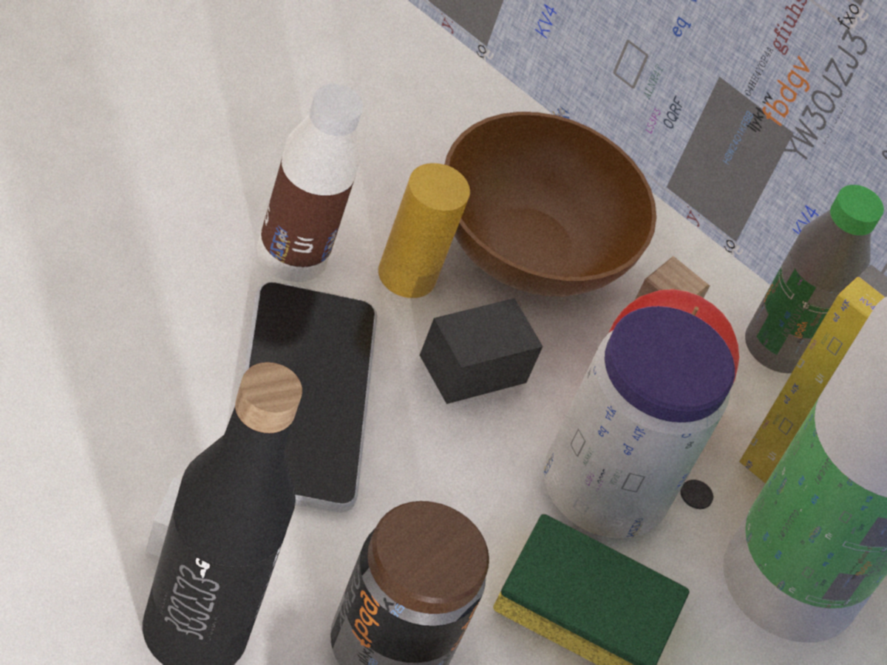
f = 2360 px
I'd like to know the width of the block near (480, 350).
0.07 m
